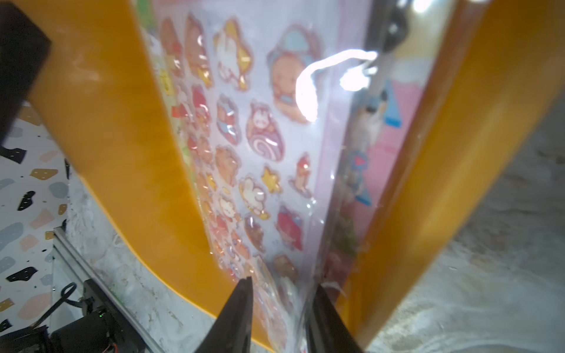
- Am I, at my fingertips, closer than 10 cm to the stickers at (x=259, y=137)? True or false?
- true
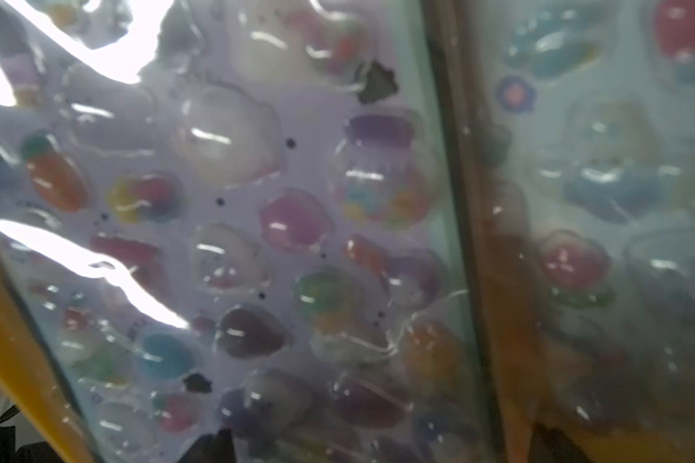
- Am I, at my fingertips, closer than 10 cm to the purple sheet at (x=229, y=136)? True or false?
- true
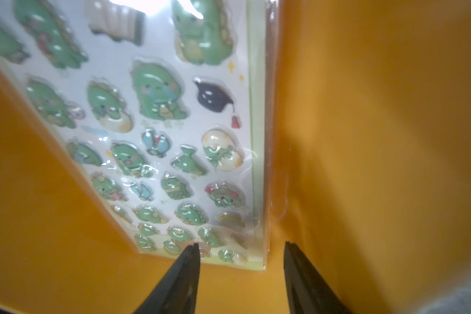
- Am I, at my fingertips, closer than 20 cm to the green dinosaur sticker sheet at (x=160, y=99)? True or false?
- true
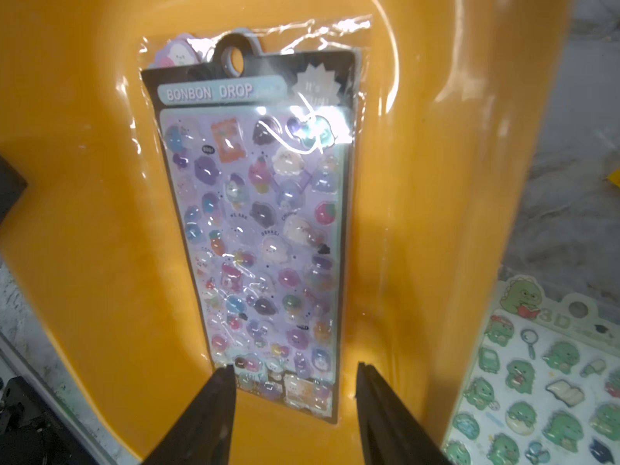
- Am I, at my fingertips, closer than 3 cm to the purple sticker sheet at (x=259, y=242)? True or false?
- false
